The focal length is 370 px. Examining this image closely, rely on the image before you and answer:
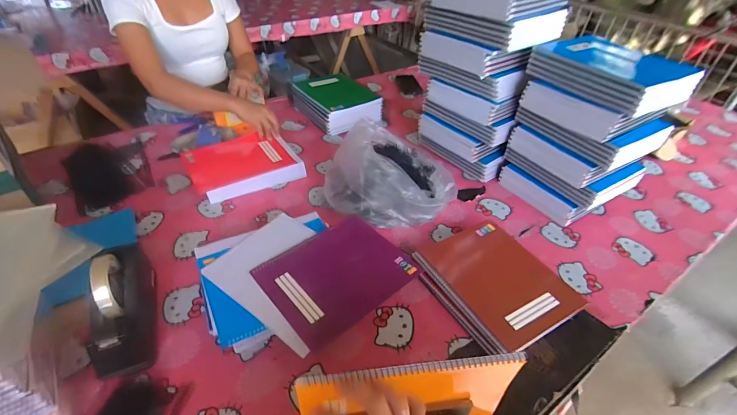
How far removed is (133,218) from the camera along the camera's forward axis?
2.787 ft

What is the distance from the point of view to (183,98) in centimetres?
102.4

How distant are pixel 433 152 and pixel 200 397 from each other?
84.9 cm

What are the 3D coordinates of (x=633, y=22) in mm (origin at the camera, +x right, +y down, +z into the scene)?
(1323, -920, 1829)

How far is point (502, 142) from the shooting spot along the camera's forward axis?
3.168 ft

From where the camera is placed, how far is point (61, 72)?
5.865 ft

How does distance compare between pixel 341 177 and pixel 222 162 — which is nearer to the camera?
pixel 341 177

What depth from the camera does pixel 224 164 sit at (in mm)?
1003

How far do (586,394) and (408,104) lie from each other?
139.7 centimetres

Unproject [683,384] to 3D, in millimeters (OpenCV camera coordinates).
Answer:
(1528, 858, 1781)

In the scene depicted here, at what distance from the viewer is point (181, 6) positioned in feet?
3.673

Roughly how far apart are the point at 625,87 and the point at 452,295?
1.668 feet

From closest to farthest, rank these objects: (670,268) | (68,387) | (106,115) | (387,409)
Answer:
1. (387,409)
2. (68,387)
3. (670,268)
4. (106,115)

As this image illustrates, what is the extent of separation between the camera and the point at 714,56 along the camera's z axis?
5.062 feet

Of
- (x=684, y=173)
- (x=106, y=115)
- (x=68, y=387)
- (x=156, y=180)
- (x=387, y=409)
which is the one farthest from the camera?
(x=106, y=115)

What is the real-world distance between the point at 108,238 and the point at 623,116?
108.9 centimetres

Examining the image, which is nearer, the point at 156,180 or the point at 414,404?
the point at 414,404

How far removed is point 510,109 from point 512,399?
657mm

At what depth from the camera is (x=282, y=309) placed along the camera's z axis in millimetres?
623

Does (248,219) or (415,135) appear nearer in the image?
(248,219)

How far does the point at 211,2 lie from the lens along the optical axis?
1.193 metres

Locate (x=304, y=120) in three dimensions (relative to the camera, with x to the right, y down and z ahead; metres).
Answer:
(-0.228, -0.313, 1.315)

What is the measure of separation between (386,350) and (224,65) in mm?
1118
